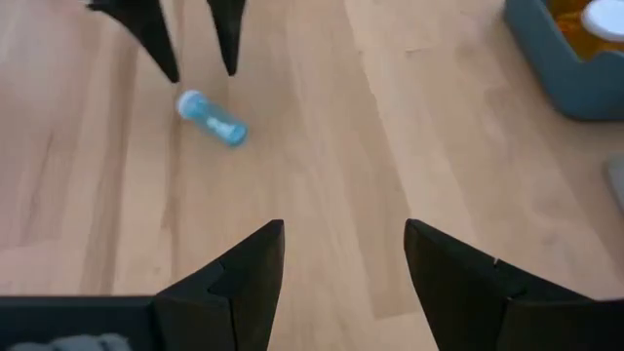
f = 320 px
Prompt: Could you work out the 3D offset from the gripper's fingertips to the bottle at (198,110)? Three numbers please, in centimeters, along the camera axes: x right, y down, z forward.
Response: (-11.3, -7.8, 17.3)

